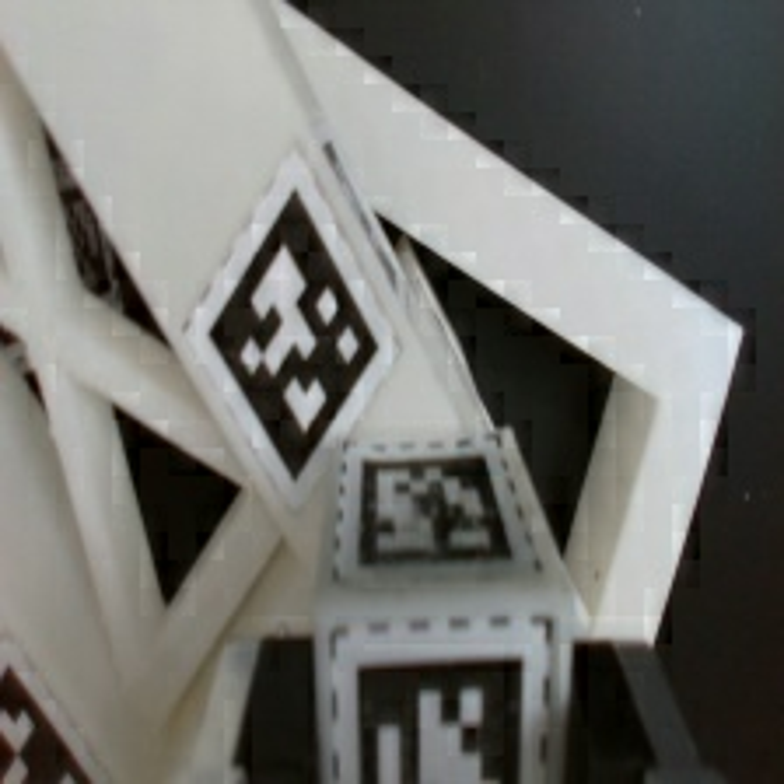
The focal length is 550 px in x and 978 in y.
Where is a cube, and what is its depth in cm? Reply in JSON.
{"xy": [449, 614], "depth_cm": 6.6}
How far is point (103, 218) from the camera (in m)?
0.085
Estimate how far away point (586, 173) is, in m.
0.187
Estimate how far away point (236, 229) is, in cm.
8.7
